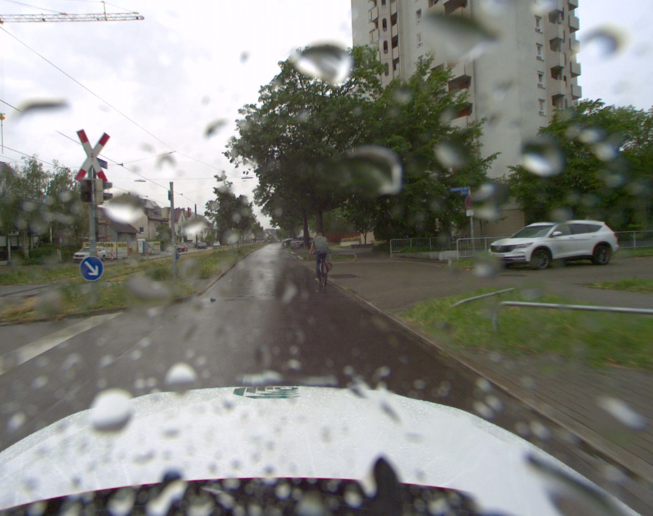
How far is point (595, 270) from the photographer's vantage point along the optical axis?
49.4 feet

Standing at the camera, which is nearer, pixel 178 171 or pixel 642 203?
pixel 178 171

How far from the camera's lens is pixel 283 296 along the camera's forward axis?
10.5 meters

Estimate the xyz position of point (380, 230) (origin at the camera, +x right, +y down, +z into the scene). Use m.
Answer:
(4.02, -2.23, 32.96)

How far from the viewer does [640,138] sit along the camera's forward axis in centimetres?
3780

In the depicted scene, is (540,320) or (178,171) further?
(178,171)

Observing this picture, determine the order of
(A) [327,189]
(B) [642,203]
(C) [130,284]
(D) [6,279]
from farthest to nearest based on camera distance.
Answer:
(B) [642,203], (A) [327,189], (D) [6,279], (C) [130,284]

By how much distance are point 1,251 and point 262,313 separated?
3870 centimetres

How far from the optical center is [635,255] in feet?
66.8

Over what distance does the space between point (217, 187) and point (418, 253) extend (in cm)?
1817

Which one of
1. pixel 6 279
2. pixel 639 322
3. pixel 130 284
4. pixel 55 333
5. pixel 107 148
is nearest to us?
pixel 639 322

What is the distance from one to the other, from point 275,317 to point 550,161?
33.5 meters

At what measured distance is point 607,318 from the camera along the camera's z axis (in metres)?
6.32

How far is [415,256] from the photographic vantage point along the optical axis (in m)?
26.9

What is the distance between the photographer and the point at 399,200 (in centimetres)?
2965

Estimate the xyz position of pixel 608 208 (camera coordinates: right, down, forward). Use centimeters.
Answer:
(2115, -388, 3464)

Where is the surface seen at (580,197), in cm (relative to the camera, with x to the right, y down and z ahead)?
(2159, -534, 3873)

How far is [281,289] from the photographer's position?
12041 mm

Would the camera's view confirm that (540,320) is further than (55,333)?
No

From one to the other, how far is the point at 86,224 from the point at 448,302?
150 ft

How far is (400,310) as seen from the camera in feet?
27.0

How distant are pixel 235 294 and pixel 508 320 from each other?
6871mm

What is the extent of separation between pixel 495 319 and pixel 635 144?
4120cm
